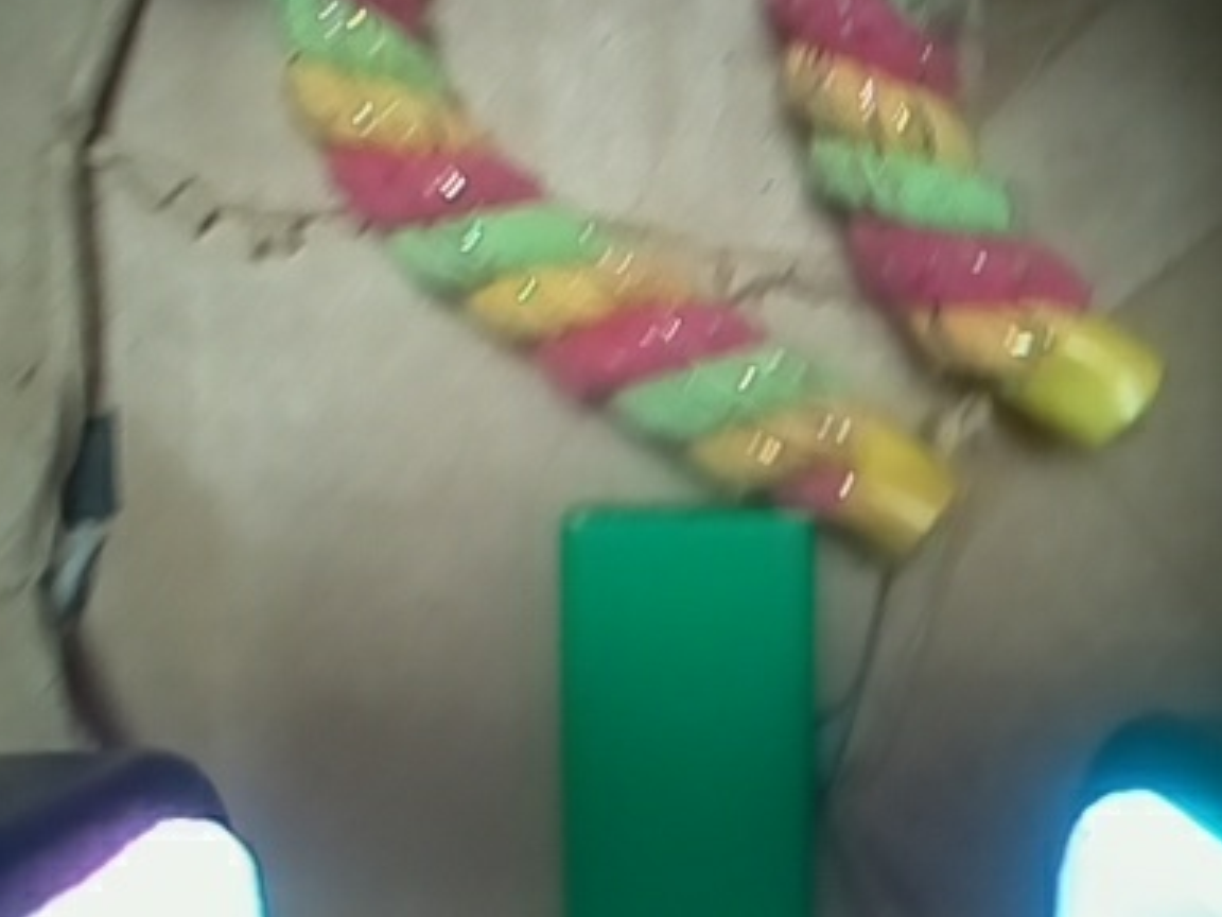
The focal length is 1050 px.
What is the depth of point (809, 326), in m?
0.129
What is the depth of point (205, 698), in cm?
13.4
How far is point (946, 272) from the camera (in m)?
0.112
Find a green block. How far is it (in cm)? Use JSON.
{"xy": [688, 765], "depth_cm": 11.9}
